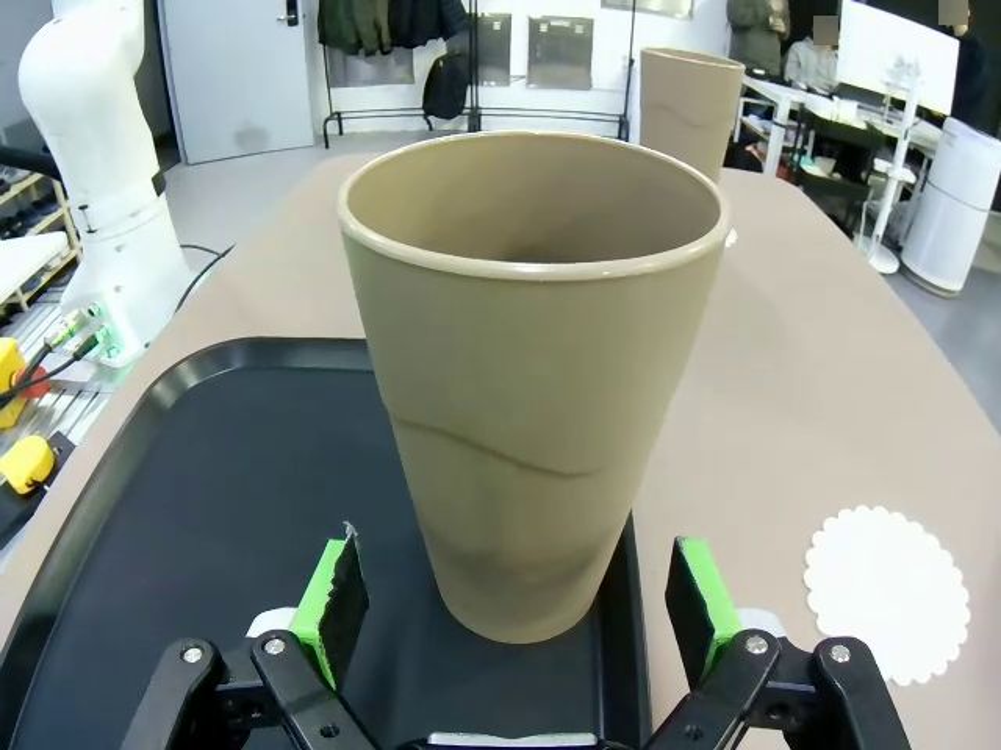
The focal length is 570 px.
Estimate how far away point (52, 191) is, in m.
2.25
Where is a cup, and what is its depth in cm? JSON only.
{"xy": [534, 269], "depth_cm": 8.6}
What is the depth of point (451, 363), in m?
0.10
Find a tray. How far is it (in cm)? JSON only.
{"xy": [258, 446], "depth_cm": 27.2}
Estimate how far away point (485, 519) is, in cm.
13.8
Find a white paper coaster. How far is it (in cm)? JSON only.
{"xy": [884, 585], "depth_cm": 20.9}
